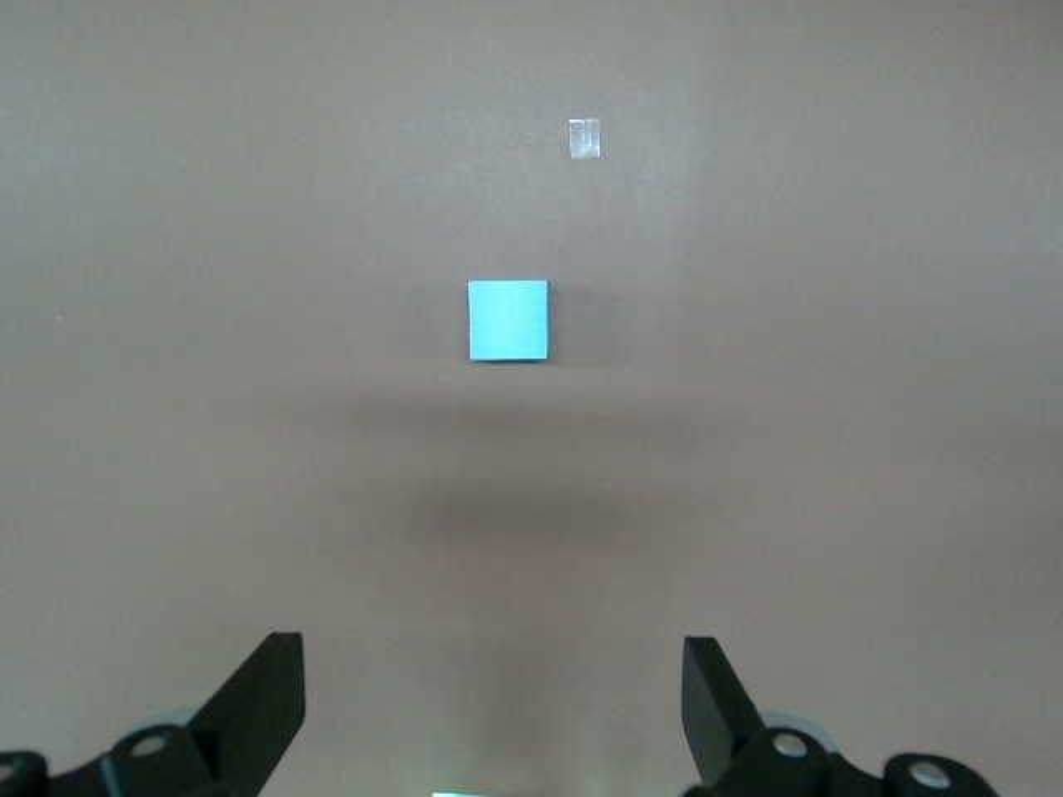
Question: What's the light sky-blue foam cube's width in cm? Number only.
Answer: 5.9

